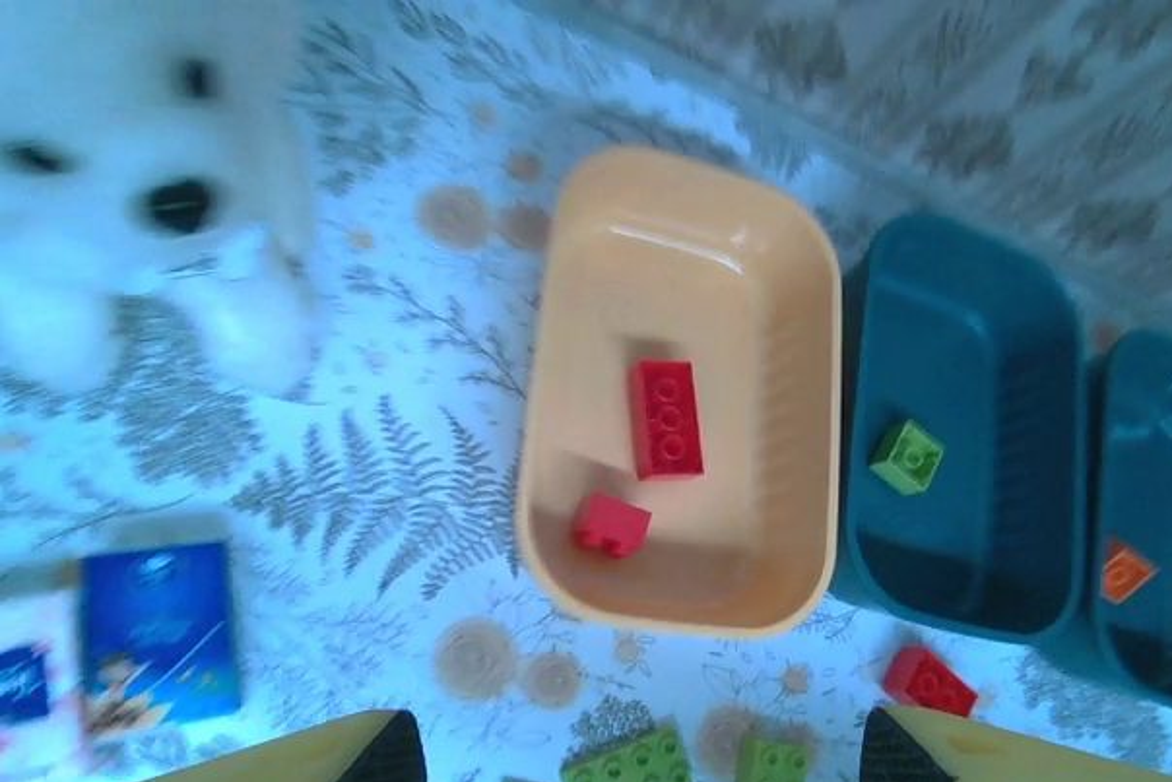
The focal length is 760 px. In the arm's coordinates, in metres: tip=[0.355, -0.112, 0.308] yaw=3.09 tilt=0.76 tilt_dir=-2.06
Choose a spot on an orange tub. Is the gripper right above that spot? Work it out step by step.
Orange tub: pixel (585, 272)
Where the gripper would land: (415, 667)
Gap right in the picture ≈ 0.083 m
Gap up in the picture ≈ 0.216 m
Picture right, in the arm's axes = (cos(yaw), sin(yaw)) = (cos(3.09), sin(3.09)) = (-0.999, 0.052)
Picture up, in the arm's axes = (-sin(yaw), cos(yaw)) = (-0.052, -0.999)
Move = gap right · picture right + gap up · picture up = 0.083 · (-0.999, 0.052) + 0.216 · (-0.052, -0.999) = (-0.094, -0.211) m
New position = tip + move = (0.355, -0.112) + (-0.094, -0.211) = (0.261, -0.323) m
Distance to move = √((-0.094)² + (-0.211)²) = 0.231 m
Lined up (within 0.02 m)? 0.231 ≥ 0.02, so no
